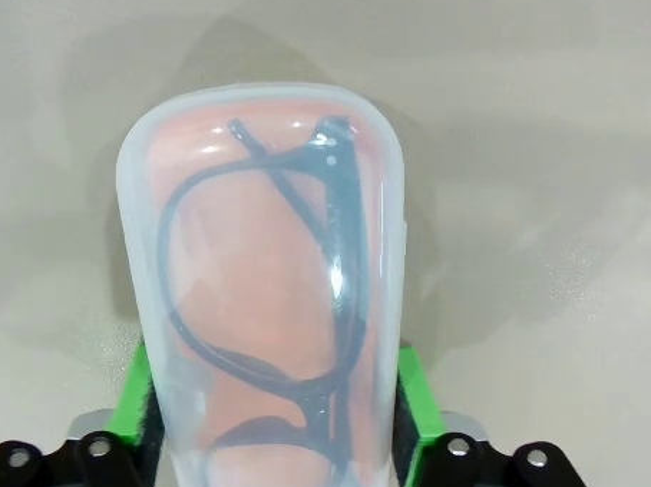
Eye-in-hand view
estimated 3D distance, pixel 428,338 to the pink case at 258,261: 68 mm
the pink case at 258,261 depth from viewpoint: 110 mm
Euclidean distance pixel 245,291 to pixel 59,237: 61 mm
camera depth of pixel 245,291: 111 mm
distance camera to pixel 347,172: 107 mm
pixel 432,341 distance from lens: 154 mm
